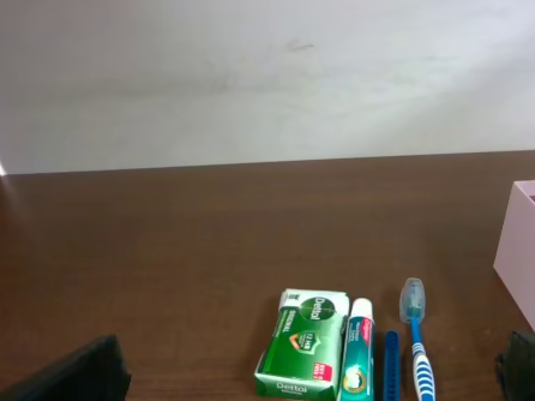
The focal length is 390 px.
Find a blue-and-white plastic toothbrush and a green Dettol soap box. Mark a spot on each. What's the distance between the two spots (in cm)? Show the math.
Blue-and-white plastic toothbrush: pixel (413, 294), depth ≈ 32.5 cm
Green Dettol soap box: pixel (298, 366), depth ≈ 26.4 cm
Gap in the image plane ≈ 10.0 cm
Depth gap = 32.5 − 26.4 = 6.1 cm
Distance = √(gap in the image plane² + depth gap²) = √(10.0² + 6.1²) = 11.7 cm
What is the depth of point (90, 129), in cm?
61.6
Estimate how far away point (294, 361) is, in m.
0.266
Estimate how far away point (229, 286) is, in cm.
38.3
